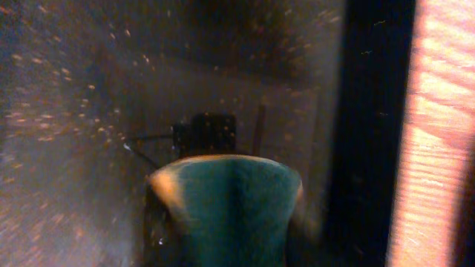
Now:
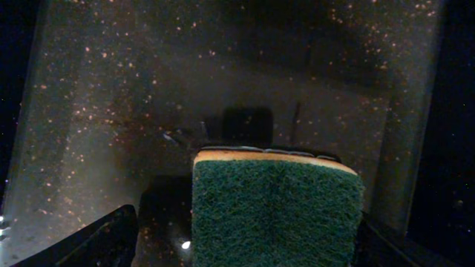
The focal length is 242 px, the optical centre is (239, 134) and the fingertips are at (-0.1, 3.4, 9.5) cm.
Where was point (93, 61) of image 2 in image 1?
[28, 67]
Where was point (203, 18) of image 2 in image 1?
[154, 15]
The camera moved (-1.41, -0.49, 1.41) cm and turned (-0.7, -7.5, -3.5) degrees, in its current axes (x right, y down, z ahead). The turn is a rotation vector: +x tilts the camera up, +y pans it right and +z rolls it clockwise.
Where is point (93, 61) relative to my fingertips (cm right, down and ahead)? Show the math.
Same point in image 1: (28, 67)
Lens distortion: small
Without the rotation = (28, 67) rotated by (0.7, 7.5, 3.5) degrees = (82, 60)
Shift in x = 82 − 93 = -11 px
Pixels from centre = 82 − 239 = -157 px
Depth = (focal length × move right − pixels from centre × move ahead) / shift = (242 × (-1.41) − (-157) × 1.41) / (-11) = (-341.22 − (-221.37)) / (-11) = -119.85 / (-11) = 10.9 cm
Right of the camera = (x − centre x) × depth / focal length = (93 − 239) × 10.9 / 242 = -6.6 cm
Down from the camera = (y − centre y) × depth / focal length = (61 − 134) × 10.9 / 242 = -3.3 cm
Offset = (right, down, depth) − fingertips = (-6.6, -3.3, 10.9) − (-0.1, 3.4, 9.5) = (-6.5, -6.7, 1.4) cm
Between the fingers? no
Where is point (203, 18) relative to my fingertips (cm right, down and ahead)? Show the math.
Same point in image 1: (154, 15)
Lens distortion: small
Without the rotation = (154, 15) rotated by (0.7, 7.5, 3.5) degrees = (195, 12)
Shift in x = 195 − 203 = -8 px, too small to triangulate
Depth by eye ≈ 10.5 cm
Right of the camera = (x − centre x) × depth / focal length = (203 − 239) × 10.5 / 242 = -1.6 cm
Down from the camera = (y − centre y) × depth / focal length = (18 − 134) × 10.5 / 242 = -5.0 cm
Offset = (right, down, depth) − fingertips = (-1.6, -5.0, 10.5) − (-0.1, 3.4, 9.5) = (-1.5, -8.4, 1.0) cm
Between the fingers? no
